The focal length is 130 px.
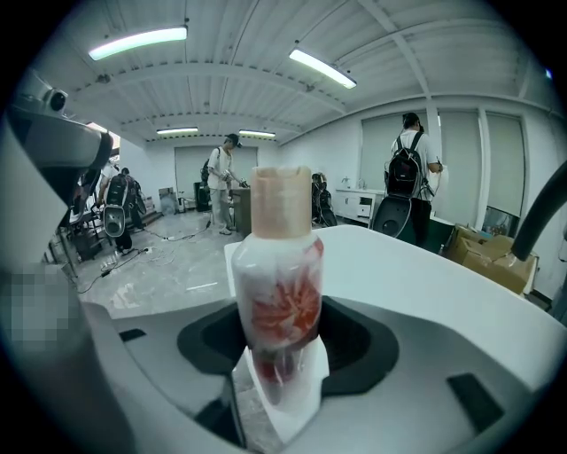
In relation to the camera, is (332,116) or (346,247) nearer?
(346,247)

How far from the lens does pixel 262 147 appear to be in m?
5.126

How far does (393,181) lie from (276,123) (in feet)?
14.343

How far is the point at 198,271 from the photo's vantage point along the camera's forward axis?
1.262m

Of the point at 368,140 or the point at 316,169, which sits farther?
the point at 316,169

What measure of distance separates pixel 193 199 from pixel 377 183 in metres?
6.197

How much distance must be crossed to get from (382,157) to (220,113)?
4446 mm

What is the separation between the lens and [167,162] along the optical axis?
383.1 cm

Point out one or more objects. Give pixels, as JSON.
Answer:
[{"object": "tan cap", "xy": [280, 201]}]

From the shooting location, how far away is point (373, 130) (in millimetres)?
2447

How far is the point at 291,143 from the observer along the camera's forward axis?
16.877ft

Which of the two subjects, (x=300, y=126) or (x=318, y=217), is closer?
(x=318, y=217)

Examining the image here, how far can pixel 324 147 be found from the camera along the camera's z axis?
372.9 cm

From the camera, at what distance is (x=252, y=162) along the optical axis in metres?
5.146

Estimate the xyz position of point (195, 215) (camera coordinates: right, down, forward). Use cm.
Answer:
(-305.8, -53.7, 406.1)

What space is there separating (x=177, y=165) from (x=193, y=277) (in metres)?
5.263

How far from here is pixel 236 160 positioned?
4.896 metres

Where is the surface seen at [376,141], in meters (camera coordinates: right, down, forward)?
(2.165, -2.111, 2.459)
